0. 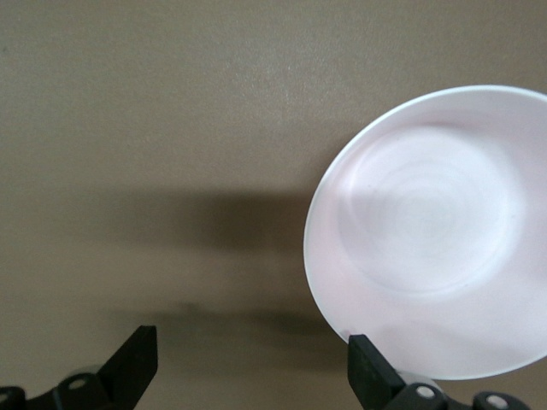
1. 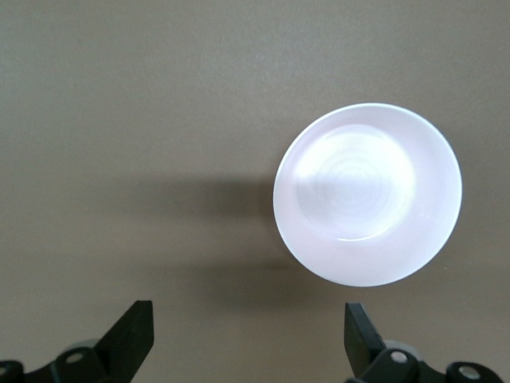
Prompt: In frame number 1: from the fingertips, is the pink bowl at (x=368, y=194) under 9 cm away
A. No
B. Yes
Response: A

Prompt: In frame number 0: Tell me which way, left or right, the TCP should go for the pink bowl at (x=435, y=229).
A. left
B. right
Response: B

